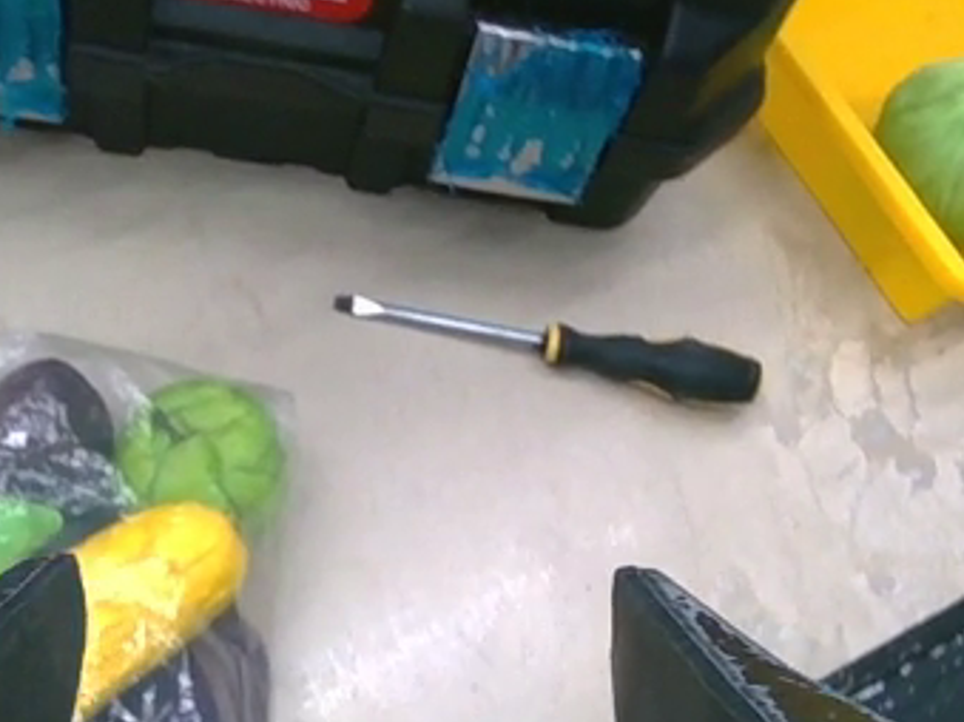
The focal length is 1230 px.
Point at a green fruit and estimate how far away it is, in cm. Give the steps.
Position in the image: (200, 439)
Opposite edges: (126, 430), (281, 465)
Size in pixels = √((281 - 126)² + (465 - 430)²) = 159 px
Real size ≈ 5.9 cm
Distance from the camera = focal length · real size / size in pixels = 1230 · 5.9 / 159 = 45.6 cm
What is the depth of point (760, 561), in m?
0.554
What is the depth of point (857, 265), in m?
0.637
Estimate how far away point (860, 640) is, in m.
0.548
